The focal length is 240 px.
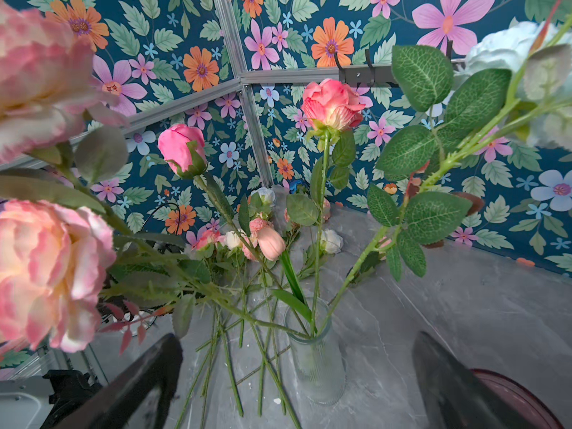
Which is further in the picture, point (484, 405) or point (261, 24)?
point (261, 24)

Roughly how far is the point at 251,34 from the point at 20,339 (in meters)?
0.824

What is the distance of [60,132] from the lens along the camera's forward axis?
101 mm

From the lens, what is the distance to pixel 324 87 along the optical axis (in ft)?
0.893

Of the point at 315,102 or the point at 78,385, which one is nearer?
the point at 315,102

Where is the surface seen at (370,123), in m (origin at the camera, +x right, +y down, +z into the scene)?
(0.220, -0.222, 0.618)

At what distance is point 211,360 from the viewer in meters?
0.520

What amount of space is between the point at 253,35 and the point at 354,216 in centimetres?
60.7

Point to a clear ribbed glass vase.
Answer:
[317, 367]

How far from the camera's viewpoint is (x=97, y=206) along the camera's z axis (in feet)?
0.414

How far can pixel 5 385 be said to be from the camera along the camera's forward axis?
13.66 inches

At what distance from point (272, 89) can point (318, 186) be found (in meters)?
0.599

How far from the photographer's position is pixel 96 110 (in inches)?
4.48

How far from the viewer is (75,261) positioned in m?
0.118

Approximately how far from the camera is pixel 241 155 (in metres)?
0.938

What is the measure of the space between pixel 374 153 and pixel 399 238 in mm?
496

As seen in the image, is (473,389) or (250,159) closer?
(473,389)

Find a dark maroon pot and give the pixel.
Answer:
[522,389]

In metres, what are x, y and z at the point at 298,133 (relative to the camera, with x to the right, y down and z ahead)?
(0.044, -0.256, 0.804)
